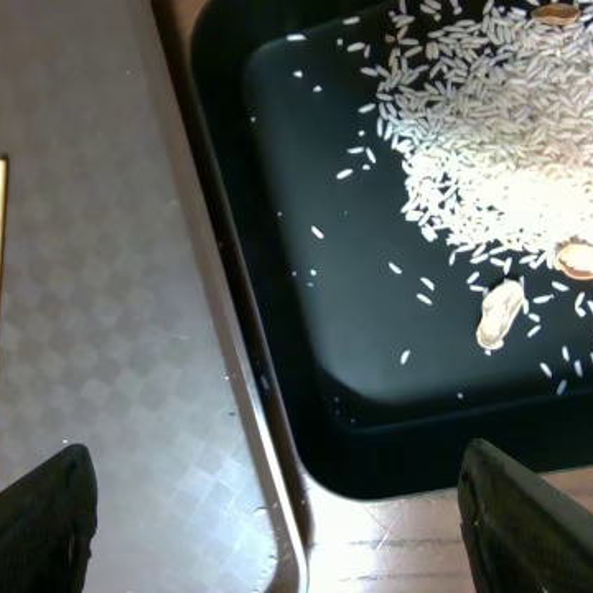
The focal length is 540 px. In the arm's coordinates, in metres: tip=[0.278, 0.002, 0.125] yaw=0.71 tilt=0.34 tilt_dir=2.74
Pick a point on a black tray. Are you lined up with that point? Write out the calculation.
Black tray: at (387, 417)
Going straight down, the gripper lands at: (318, 338)
Error right in the image ≈ 0.030 m
Error up in the image ≈ -0.034 m
Image right, in the arm's axes = (cos(yaw), sin(yaw)) = (cos(0.71), sin(0.71)) = (0.758, 0.652)
Image up, in the arm's axes = (-sin(yaw), cos(yaw)) = (-0.652, 0.758)
Move = error right * image right + error up * image up = 0.030 * (0.758, 0.652) + (-0.034) * (-0.652, 0.758) = (0.045, -0.006) m
Goal = tip + move = (0.278, 0.002) + (0.045, -0.006) = (0.323, -0.004) m
Distance to move = sqrt(0.045^2 + (-0.006)^2) = 0.045 m
Lined up (within 0.02 m)? 0.045 >= 0.02, so no
